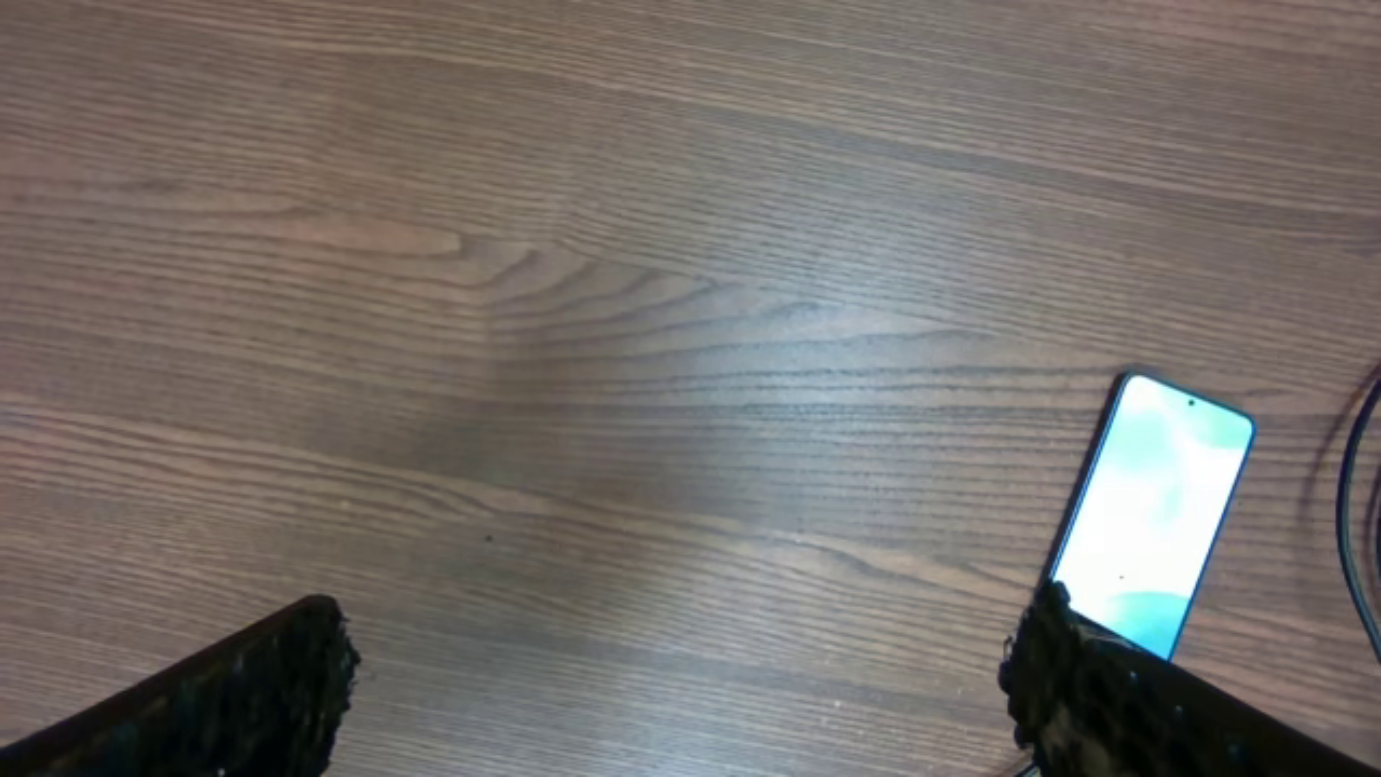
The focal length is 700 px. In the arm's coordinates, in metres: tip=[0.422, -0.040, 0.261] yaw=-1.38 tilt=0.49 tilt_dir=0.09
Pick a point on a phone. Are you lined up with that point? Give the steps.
Phone: at (1168, 456)
Going straight down, the gripper lands at: (662, 470)
Gap right in the image ≈ 0.263 m
Gap up in the image ≈ 0.009 m
Image right, in the arm's axes = (cos(yaw), sin(yaw)) = (cos(-1.38), sin(-1.38)) = (0.190, -0.982)
Image up, in the arm's axes = (-sin(yaw), cos(yaw)) = (0.982, 0.190)
Move = gap right × image right + gap up × image up = 0.263 × (0.190, -0.982) + 0.009 × (0.982, 0.190) = (0.059, -0.257) m
Target = tip + move = (0.422, -0.040) + (0.059, -0.257) = (0.481, -0.297) m
Length of the move = √(0.059² + (-0.257)²) = 0.264 m
Lined up (within 0.02 m)? 0.264 ≥ 0.02, so no
